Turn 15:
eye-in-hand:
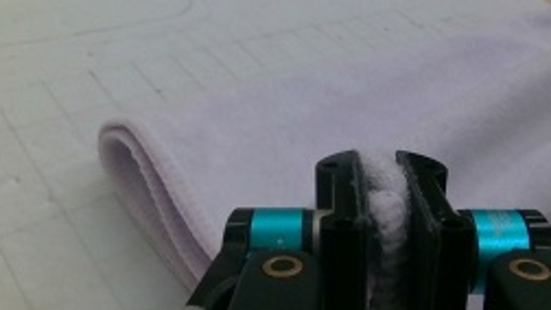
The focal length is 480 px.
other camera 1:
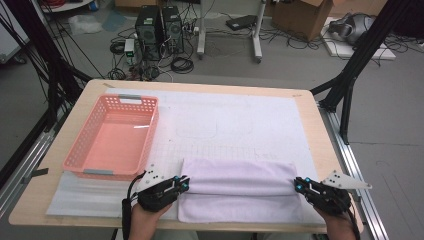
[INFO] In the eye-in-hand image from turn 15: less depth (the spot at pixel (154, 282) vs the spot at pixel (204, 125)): The spot at pixel (154, 282)
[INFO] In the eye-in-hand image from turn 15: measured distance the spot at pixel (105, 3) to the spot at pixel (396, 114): 16.8 cm
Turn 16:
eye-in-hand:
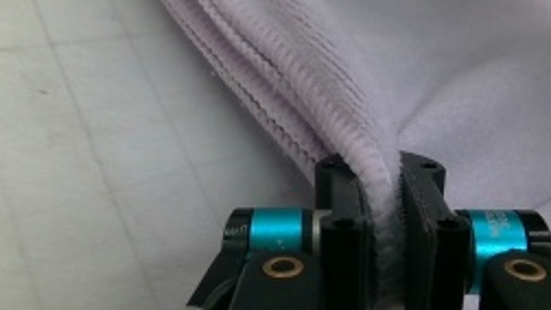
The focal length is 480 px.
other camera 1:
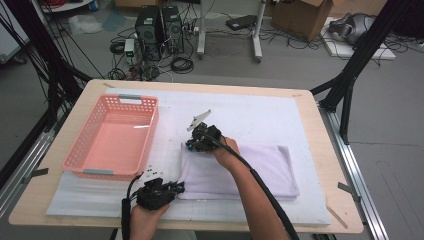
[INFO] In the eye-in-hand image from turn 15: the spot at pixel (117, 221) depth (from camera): 16.7 cm
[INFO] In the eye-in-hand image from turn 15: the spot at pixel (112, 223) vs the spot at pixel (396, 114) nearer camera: The spot at pixel (112, 223)
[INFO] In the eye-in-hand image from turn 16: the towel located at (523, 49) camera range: 19.4 cm
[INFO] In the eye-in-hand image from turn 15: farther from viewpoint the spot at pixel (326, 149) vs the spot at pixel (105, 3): The spot at pixel (105, 3)
